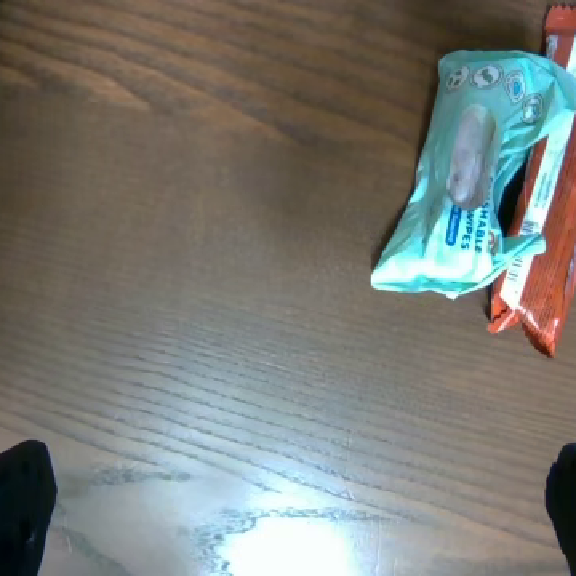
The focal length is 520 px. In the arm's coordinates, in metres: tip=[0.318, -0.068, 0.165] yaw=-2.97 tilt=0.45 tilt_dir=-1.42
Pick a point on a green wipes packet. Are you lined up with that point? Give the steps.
Green wipes packet: at (508, 101)
Where the gripper would land: (290, 350)
Offset right in the image ≈ 0.092 m
Offset up in the image ≈ 0.115 m
Image right, in the arm's axes = (cos(yaw), sin(yaw)) = (cos(-2.97), sin(-2.97)) = (-0.985, -0.171)
Image up, in the arm's axes = (-sin(yaw), cos(yaw)) = (0.171, -0.985)
Move = offset right * image right + offset up * image up = 0.092 * (-0.985, -0.171) + 0.115 * (0.171, -0.985) = (-0.071, -0.129) m
New position = tip + move = (0.318, -0.068) + (-0.071, -0.129) = (0.247, -0.197) m
Distance to move = sqrt((-0.071)^2 + (-0.129)^2) = 0.147 m
Lined up (within 0.02 m)? 0.147 >= 0.02, so no
